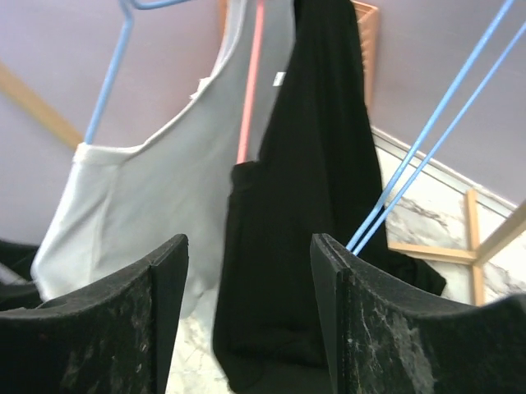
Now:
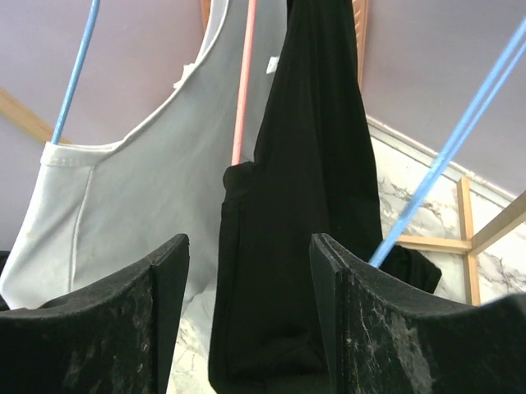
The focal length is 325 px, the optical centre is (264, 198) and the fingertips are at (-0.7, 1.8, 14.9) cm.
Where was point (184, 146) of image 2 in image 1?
[199, 151]
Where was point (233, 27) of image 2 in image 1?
[246, 47]
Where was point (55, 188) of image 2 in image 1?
[85, 183]
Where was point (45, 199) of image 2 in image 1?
[76, 192]
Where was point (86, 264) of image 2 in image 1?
[108, 254]
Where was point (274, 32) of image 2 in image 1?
[283, 52]
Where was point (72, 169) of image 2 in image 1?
[100, 167]
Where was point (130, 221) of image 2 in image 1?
[148, 217]
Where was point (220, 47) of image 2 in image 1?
[234, 64]
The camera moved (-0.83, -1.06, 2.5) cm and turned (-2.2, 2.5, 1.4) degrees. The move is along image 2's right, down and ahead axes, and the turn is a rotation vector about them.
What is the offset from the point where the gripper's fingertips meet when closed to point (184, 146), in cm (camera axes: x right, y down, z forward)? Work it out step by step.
Same point in image 1: (199, 151)
Lens distortion: small
Without the rotation = (199, 151) rotated by (2.2, -2.5, -1.4) degrees = (182, 139)
Disparity in y = 139 - 146 = -7 px, too small to triangulate
Estimated depth ≈ 30.5 cm
Right of the camera = (x - centre x) * depth / focal length = (184 - 264) * 30.5 / 325 = -7.5 cm
Down from the camera = (y - centre y) * depth / focal length = (146 - 198) * 30.5 / 325 = -4.9 cm
From the fingertips = (right, down, depth) - fingertips = (-7.5, -4.9, 30.5) - (-0.7, 1.8, 14.9) = (-6.8, -6.7, 15.6) cm
Between the fingers? no
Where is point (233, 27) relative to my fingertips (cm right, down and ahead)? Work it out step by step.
Same point in image 1: (246, 47)
Lens distortion: small
Without the rotation = (246, 47) rotated by (2.2, -2.5, -1.4) degrees = (227, 32)
Disparity in x = 227 - 233 = -6 px, too small to triangulate
Estimated depth ≈ 26.4 cm
Right of the camera ≈ -2.6 cm
Down from the camera ≈ -14.1 cm
From the fingertips = (right, down, depth) - fingertips = (-2.6, -14.1, 26.4) - (-0.7, 1.8, 14.9) = (-1.9, -15.9, 11.5) cm
Between the fingers? no
